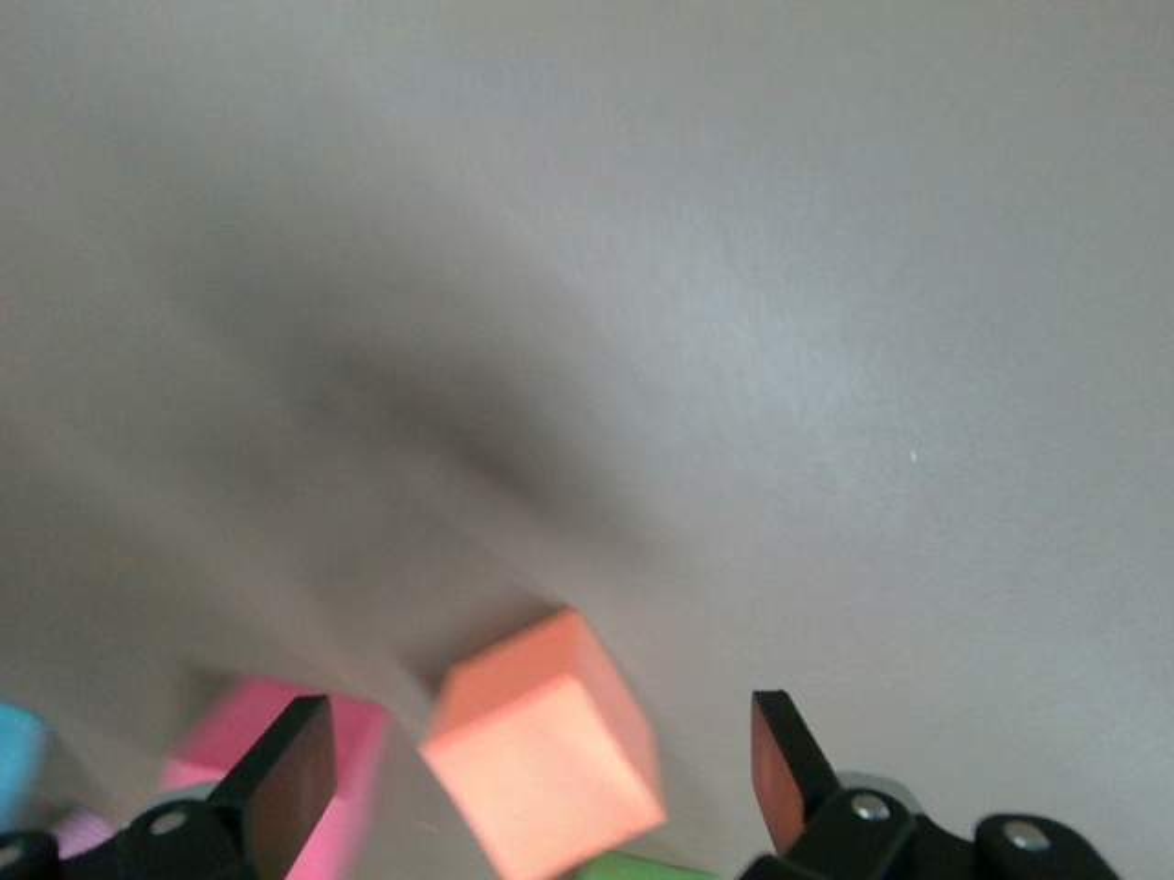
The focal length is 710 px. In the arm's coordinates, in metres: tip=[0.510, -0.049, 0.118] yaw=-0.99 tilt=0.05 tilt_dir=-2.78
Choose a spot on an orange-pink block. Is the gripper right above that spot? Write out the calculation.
Orange-pink block: at (540, 743)
Spot straight below the gripper: (564, 542)
Gap right in the picture: about -0.007 m
Gap up in the picture: about -0.048 m
Picture right, in the arm's axes = (cos(yaw), sin(yaw)) = (cos(-0.99), sin(-0.99)) = (0.549, -0.836)
Picture up, in the arm's axes = (-sin(yaw), cos(yaw)) = (0.836, 0.549)
Move = gap right * picture right + gap up * picture up = -0.007 * (0.549, -0.836) + (-0.048) * (0.836, 0.549) = (-0.044, -0.021) m
Target = tip + move = (0.510, -0.049) + (-0.044, -0.021) = (0.466, -0.070) m
Length of the move = sqrt((-0.044)^2 + (-0.021)^2) = 0.049 m
Lined up (within 0.02 m)? 0.049 >= 0.02, so no
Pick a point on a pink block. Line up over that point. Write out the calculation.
Pink block: at (239, 719)
Spot straight below the gripper: (564, 542)
Gap right in the picture: about -0.124 m
Gap up in the picture: about -0.061 m
Picture right, in the arm's axes = (cos(yaw), sin(yaw)) = (cos(-0.99), sin(-0.99)) = (0.549, -0.836)
Picture up, in the arm's axes = (-sin(yaw), cos(yaw)) = (0.836, 0.549)
Move = gap right * picture right + gap up * picture up = -0.124 * (0.549, -0.836) + (-0.061) * (0.836, 0.549) = (-0.119, 0.070) m
Target = tip + move = (0.510, -0.049) + (-0.119, 0.070) = (0.391, 0.021) m
Length of the move = sqrt((-0.119)^2 + 0.070^2) = 0.138 m
Lined up already (within 0.02 m)? 0.138 >= 0.02, so no
